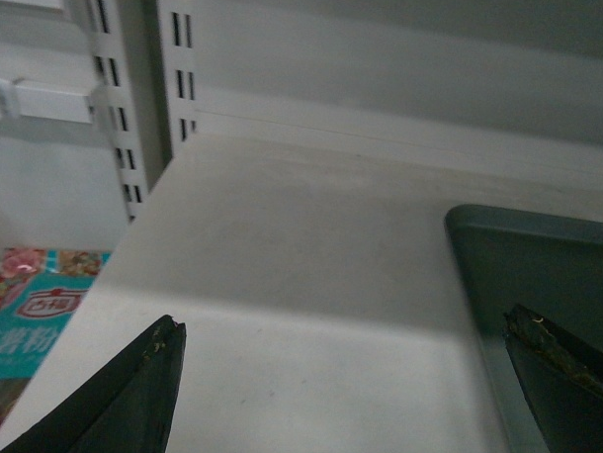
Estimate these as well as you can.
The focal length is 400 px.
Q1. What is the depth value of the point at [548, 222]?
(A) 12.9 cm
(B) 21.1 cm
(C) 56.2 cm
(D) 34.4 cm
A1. D

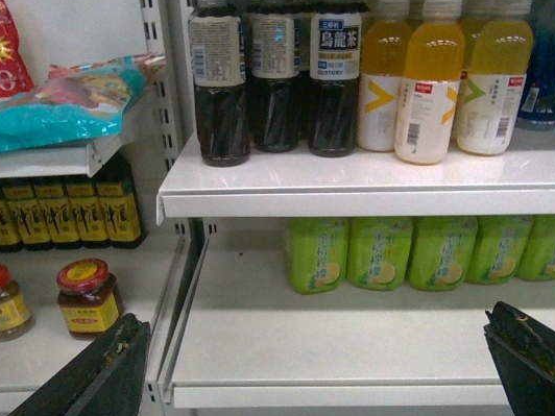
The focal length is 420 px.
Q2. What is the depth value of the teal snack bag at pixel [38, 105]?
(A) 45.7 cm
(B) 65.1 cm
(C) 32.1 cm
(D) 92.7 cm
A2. A

